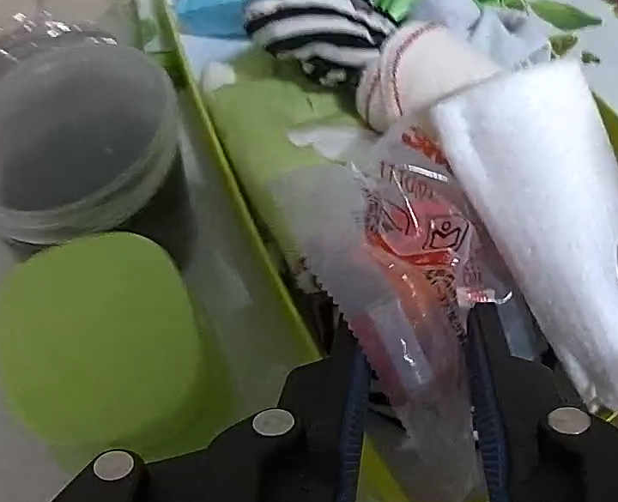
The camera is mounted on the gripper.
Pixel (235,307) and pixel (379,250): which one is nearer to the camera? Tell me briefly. In the comparison between pixel (235,307) and pixel (379,250), the closer to the camera is pixel (379,250).
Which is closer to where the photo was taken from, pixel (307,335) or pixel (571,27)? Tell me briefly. For pixel (307,335) versus pixel (571,27), closer to the camera is pixel (307,335).
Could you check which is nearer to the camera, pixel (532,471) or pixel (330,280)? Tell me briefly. Between pixel (532,471) and pixel (330,280), the one that comes first in depth is pixel (532,471).
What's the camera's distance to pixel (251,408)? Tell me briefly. In this image, the depth of pixel (251,408) is roughly 15.7 cm.
